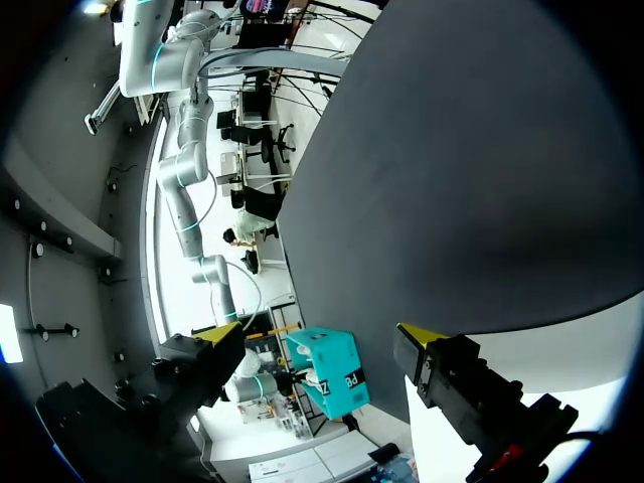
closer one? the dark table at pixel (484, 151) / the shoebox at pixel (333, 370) dark table
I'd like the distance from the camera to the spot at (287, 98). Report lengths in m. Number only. 3.071
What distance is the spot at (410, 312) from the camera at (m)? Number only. 0.408
